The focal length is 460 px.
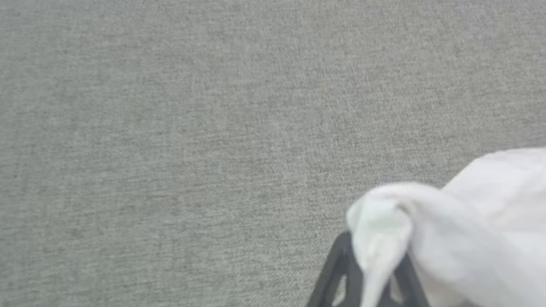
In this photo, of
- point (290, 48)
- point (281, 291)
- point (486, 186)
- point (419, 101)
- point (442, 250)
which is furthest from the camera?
point (290, 48)

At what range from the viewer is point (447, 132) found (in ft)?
0.601

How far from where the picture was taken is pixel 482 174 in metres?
0.133

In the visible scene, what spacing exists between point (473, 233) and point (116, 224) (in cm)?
13.4

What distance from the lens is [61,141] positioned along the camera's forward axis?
0.206 meters

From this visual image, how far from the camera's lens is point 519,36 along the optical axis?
215 millimetres

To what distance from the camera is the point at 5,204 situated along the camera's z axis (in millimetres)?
191

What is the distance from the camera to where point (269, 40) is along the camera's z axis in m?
0.230

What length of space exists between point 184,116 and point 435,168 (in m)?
0.105

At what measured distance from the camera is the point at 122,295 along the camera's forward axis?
162 mm

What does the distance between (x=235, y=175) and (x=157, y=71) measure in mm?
70

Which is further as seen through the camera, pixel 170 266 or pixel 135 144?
pixel 135 144

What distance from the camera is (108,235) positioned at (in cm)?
17.6

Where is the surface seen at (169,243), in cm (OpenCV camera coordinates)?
(-3.5, 3.2, 17.1)

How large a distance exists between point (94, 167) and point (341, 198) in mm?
95

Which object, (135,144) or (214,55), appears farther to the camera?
(214,55)

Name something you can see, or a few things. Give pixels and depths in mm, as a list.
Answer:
- counter [21, 169]: 200 mm

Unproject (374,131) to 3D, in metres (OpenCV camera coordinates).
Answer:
(0.041, -0.010, 0.188)
